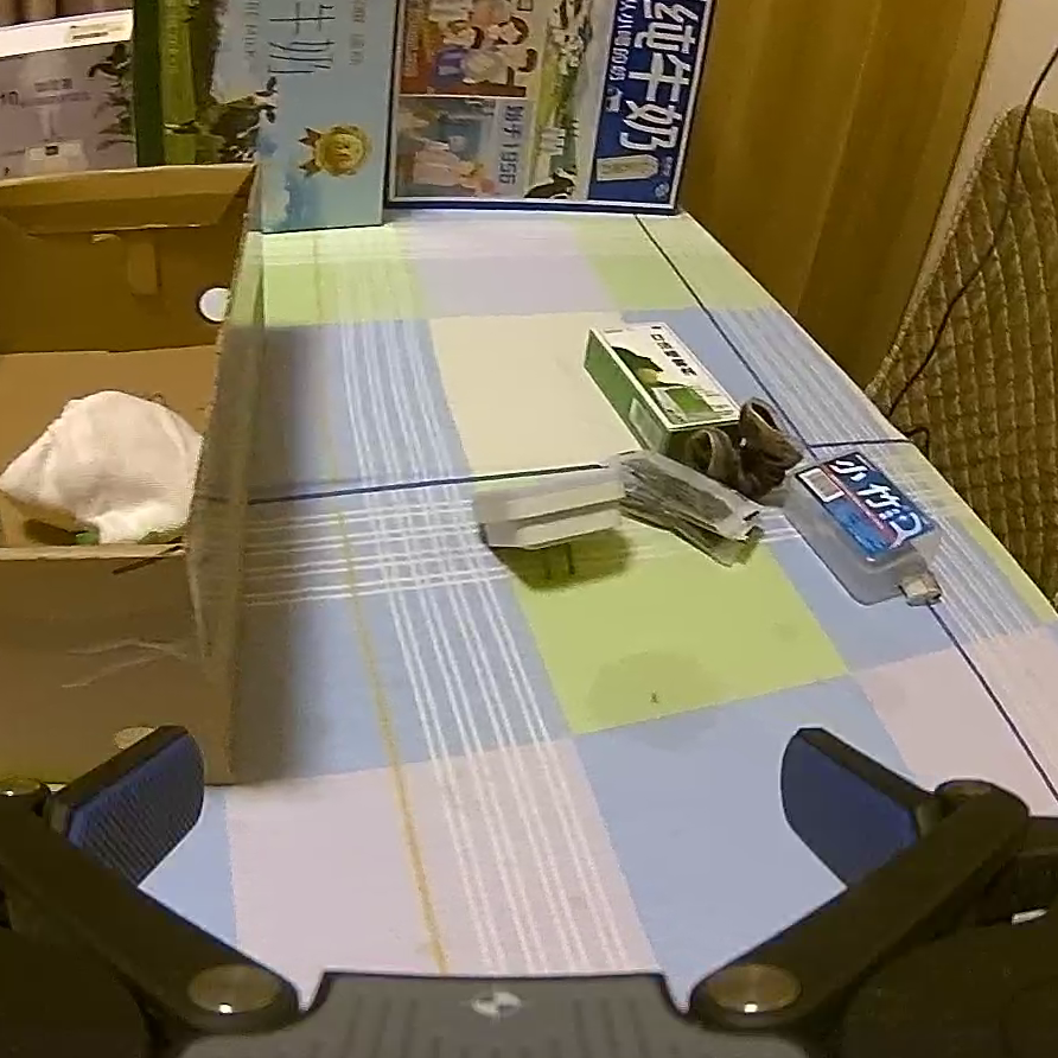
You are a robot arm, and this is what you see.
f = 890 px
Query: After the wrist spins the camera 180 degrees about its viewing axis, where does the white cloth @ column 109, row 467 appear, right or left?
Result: right
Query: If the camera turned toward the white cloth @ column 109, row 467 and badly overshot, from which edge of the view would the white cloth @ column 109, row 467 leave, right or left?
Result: right
